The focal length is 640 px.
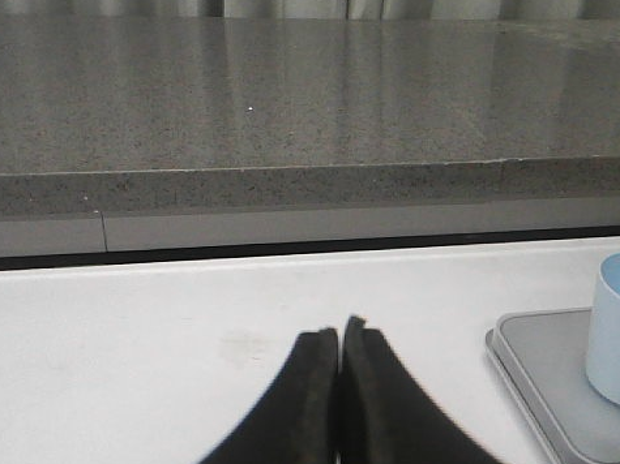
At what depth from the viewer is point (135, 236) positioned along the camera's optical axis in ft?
1.98

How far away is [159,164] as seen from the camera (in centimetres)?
57.4

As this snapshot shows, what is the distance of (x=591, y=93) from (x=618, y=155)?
20.1 cm

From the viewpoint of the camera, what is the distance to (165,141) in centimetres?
62.1

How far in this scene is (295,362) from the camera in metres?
0.11

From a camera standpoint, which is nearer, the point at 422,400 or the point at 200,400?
the point at 422,400

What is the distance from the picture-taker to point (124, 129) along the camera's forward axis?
64.5 cm

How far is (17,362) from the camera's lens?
1.618ft

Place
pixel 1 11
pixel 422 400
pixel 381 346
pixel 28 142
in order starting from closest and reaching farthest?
1. pixel 422 400
2. pixel 381 346
3. pixel 28 142
4. pixel 1 11

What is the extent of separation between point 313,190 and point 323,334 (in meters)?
0.47

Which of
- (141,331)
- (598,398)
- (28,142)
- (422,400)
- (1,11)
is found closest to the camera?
(422,400)

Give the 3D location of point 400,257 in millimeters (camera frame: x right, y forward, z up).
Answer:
(89, 629, -25)

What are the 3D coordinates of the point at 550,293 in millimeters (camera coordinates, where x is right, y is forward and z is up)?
(220, 579, -57)

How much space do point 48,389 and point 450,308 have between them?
12.82 inches

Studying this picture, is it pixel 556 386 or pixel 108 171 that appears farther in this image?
pixel 108 171

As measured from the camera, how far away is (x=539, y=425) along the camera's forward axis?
1.378 feet

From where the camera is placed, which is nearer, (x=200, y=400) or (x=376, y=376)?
(x=376, y=376)

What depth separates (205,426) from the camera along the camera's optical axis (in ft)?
1.45

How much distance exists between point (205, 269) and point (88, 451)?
21.5 cm

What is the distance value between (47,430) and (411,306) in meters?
0.30

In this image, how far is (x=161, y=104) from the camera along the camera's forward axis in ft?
2.34

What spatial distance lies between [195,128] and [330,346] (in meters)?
0.56

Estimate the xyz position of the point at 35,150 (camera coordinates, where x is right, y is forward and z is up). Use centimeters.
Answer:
(-24.8, 59.6, 7.4)
